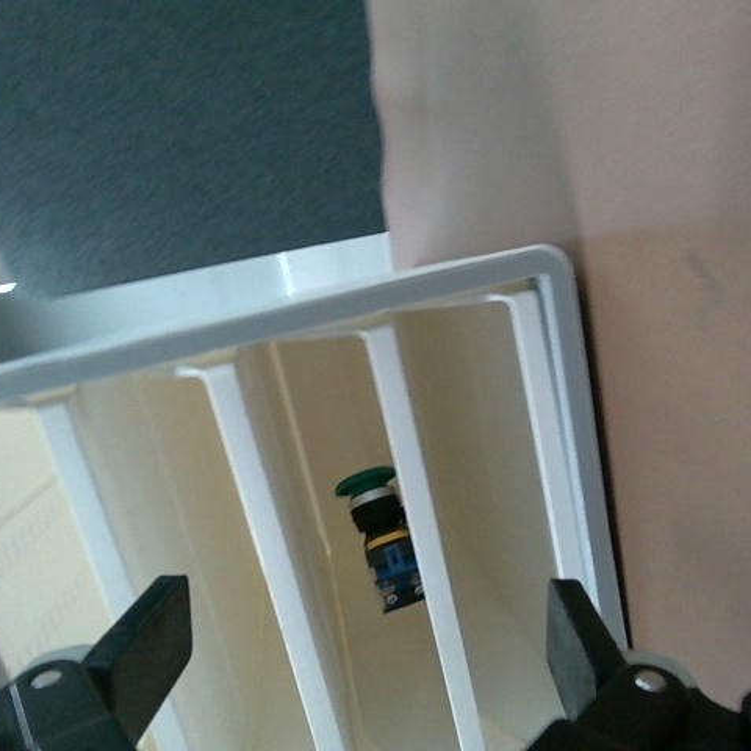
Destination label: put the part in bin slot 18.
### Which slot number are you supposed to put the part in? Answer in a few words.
Slot 18

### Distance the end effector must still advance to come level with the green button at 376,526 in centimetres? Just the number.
17.4

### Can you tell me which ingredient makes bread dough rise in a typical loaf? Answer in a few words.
Yeast

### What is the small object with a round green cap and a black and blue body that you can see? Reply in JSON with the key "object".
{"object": "push button switch"}

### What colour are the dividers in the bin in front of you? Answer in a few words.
White

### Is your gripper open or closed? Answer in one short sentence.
My gripper is open.

